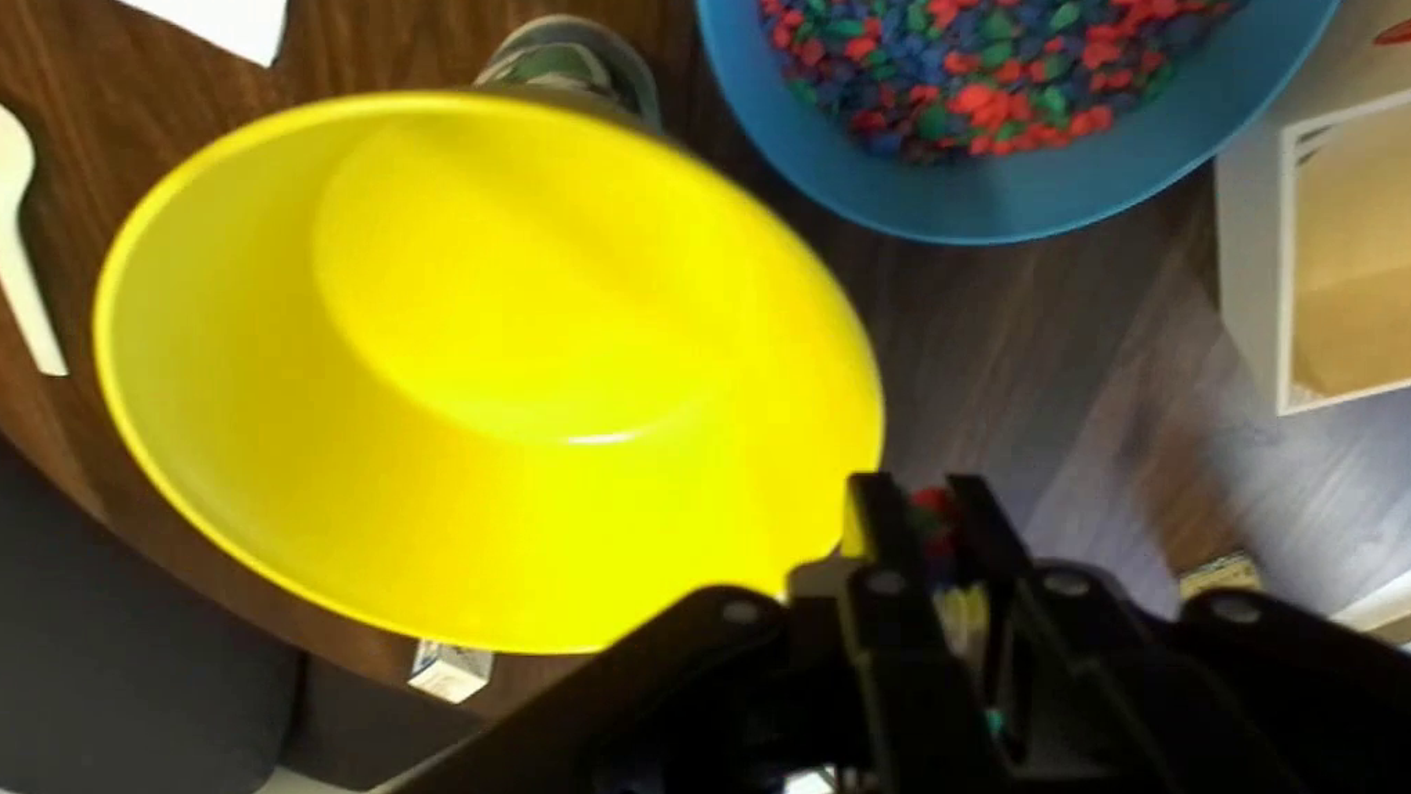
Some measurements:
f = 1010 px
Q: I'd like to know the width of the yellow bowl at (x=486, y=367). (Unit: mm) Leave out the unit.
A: 169
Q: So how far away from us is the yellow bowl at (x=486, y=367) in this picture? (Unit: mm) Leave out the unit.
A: 307
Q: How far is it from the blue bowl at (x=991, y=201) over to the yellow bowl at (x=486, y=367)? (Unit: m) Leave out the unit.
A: 0.172
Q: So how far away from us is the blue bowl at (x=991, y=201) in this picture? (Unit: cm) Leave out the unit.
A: 33.5
